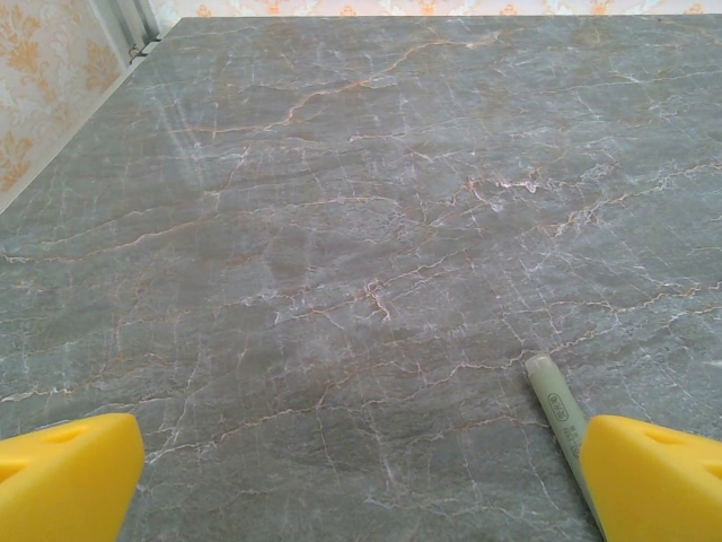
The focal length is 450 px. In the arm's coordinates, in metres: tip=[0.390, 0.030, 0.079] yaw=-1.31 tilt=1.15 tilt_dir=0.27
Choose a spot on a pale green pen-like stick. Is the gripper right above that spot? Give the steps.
Pale green pen-like stick: at (557, 409)
Spot straight below the gripper: (370, 510)
Offset right in the image ≈ 0.068 m
Offset up in the image ≈ 0.029 m
Image right, in the arm's axes = (cos(yaw), sin(yaw)) = (cos(-1.31), sin(-1.31)) = (0.258, -0.966)
Image up, in the arm's axes = (-sin(yaw), cos(yaw)) = (0.966, 0.258)
Move = offset right × image right + offset up × image up = 0.068 × (0.258, -0.966) + 0.029 × (0.966, 0.258) = (0.046, -0.058) m
Goal = tip + move = (0.390, 0.030) + (0.046, -0.058) = (0.436, -0.028) m
Distance to move = √(0.046² + (-0.058)²) = 0.074 m
Lined up (within 0.02 m)? 0.074 ≥ 0.02, so no
